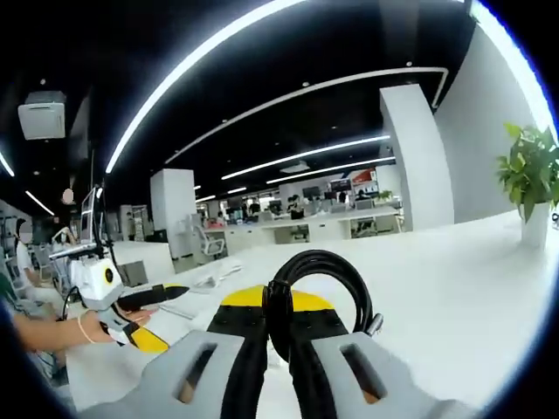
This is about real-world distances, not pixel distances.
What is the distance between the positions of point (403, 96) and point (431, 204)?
1.74 metres

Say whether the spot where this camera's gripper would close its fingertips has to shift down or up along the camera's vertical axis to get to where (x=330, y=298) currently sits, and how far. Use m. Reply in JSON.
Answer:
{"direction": "down", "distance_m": 0.146}

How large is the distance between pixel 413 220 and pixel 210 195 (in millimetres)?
5309

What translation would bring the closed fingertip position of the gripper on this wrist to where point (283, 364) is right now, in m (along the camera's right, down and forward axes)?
(-0.004, 0.162, 0.062)

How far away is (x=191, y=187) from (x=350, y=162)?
4.61 metres

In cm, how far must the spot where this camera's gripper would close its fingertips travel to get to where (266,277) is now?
49.3

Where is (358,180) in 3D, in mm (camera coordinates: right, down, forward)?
(2375, -856, 5036)

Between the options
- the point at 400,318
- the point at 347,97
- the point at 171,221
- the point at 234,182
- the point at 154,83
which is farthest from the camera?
the point at 234,182

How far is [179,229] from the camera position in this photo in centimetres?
436.1

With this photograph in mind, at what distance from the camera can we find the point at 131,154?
3.23m

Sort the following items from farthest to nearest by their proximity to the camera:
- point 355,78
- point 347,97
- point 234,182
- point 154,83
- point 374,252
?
point 234,182
point 347,97
point 355,78
point 154,83
point 374,252

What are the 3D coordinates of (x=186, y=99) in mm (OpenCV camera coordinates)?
(-1426, -1722, 2246)

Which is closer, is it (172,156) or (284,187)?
(172,156)

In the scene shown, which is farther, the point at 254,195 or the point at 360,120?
the point at 254,195

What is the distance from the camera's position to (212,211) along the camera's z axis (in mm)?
5240

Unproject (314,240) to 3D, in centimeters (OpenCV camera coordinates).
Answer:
(48.8, 41.3, 238.6)

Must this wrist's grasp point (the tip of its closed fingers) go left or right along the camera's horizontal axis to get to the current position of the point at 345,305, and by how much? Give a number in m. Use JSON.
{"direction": "right", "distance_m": 0.127}

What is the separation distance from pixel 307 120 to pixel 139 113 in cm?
308.4

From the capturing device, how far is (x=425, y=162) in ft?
6.61

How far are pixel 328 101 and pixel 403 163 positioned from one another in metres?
1.65

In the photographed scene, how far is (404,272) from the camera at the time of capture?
388 mm

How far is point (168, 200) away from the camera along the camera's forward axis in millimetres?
4262

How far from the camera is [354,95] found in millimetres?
2519

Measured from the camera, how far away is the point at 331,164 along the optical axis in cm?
506.5

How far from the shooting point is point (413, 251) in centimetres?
51.5

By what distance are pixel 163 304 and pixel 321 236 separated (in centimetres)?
217.1

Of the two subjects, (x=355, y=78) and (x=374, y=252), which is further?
(x=355, y=78)
